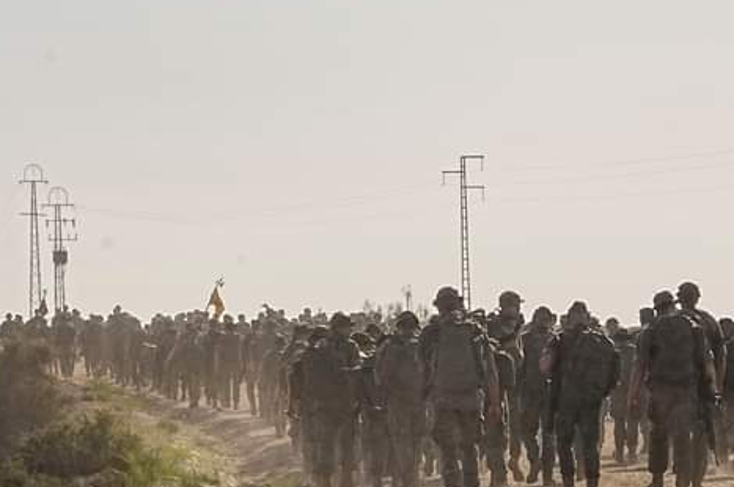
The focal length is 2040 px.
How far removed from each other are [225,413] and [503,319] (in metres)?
23.2

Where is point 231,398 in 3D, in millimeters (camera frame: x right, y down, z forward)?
(-3572, 4092, 54020)

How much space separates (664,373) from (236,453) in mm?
17780

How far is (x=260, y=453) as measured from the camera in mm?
38092

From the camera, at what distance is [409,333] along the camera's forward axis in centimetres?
2508

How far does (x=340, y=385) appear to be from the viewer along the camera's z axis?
26.9 metres

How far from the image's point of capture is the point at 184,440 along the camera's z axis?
39.6m

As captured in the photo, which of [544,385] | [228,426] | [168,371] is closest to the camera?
[544,385]

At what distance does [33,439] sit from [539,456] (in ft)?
27.0

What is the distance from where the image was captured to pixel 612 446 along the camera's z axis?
38.1 metres

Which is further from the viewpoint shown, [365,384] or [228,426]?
[228,426]

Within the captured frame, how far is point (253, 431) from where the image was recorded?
144 ft

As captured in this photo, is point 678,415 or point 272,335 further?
point 272,335

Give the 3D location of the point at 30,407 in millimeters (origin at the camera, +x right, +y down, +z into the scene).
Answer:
(-7153, 3493, 43497)

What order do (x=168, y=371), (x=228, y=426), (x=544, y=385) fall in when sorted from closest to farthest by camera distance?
(x=544, y=385)
(x=228, y=426)
(x=168, y=371)

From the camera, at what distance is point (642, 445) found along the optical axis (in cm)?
3660

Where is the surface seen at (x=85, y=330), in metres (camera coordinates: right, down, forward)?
(-10.00, 3.10, 72.61)

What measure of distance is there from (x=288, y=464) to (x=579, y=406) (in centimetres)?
1234

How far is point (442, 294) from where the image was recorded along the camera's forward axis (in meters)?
21.5

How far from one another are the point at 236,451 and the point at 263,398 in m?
7.10

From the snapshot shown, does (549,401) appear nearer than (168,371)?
Yes

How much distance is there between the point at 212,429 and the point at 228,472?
11833mm

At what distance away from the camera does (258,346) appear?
48.9 m
